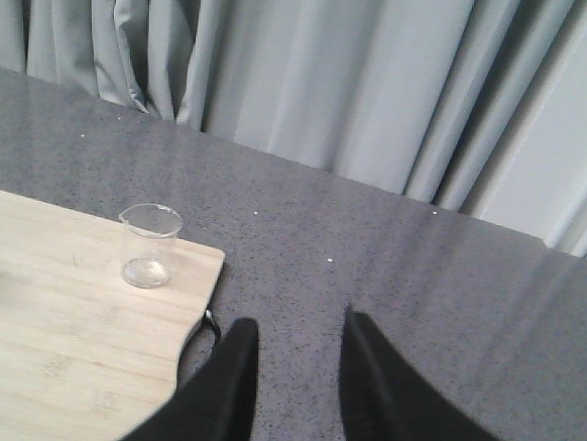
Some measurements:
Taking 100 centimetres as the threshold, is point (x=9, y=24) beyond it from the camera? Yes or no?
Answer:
no
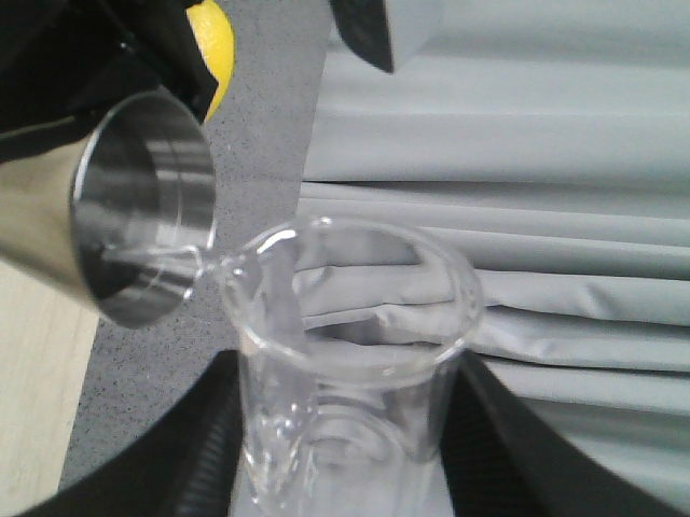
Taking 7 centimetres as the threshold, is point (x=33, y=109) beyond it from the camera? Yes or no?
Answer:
yes
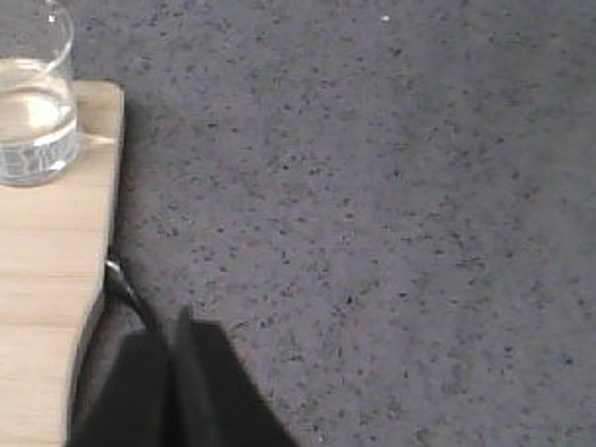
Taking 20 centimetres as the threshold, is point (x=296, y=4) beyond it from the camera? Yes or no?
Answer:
yes
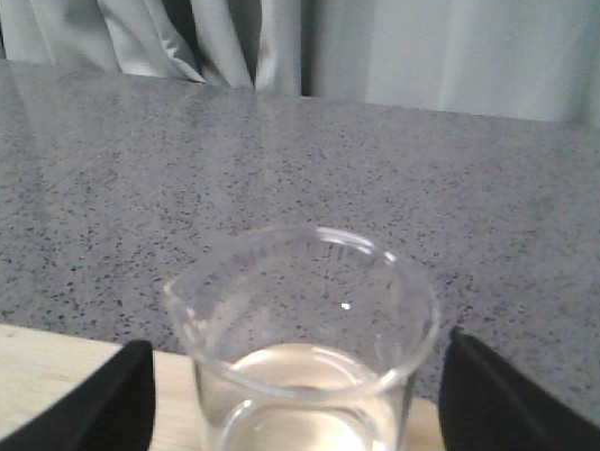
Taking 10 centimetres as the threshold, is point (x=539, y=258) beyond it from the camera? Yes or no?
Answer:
yes
